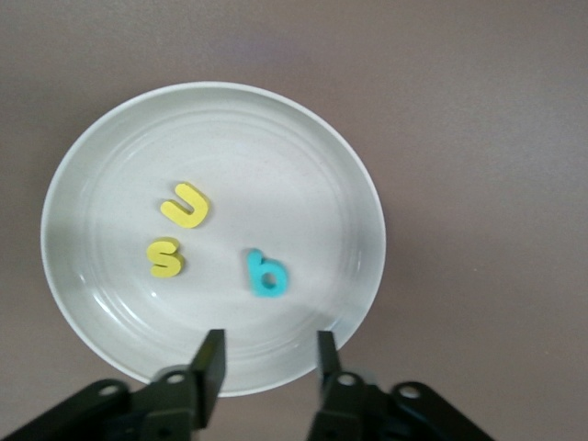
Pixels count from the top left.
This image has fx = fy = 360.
What distance is the yellow letter located at [162, 252] from the camera at, in millimetres? Spell it out. -> two hundred twenty-two millimetres
left shift needed to align gripper with the yellow letter located at [162, 252]? Yes or no? -> yes
How far above or below the gripper's pointing line is the yellow letter located at [162, 252] in the wrist camera image, in millimetres? Spell it out. -> thirty-four millimetres up
